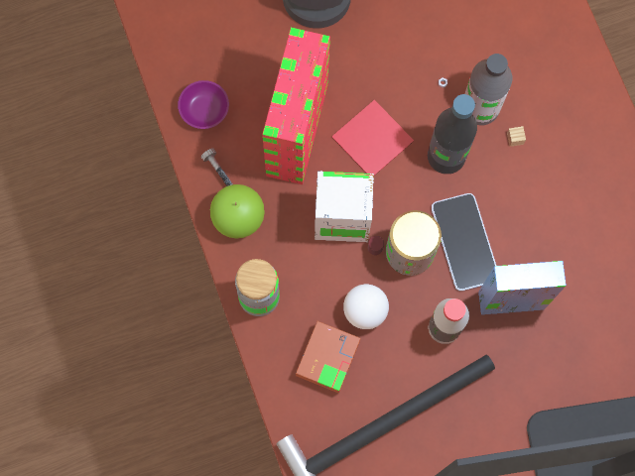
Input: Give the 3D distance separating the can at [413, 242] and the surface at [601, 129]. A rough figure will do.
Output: 39 cm
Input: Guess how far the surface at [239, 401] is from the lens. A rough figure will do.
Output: 258 cm
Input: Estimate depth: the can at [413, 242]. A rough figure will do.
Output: 192 cm
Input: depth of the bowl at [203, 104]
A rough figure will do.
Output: 208 cm
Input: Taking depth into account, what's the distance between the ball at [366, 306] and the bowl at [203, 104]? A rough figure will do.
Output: 42 cm
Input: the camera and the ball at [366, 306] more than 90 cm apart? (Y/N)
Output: Y
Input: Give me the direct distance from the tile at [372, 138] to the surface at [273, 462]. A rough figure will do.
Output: 77 cm
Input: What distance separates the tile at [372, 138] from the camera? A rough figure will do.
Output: 207 cm
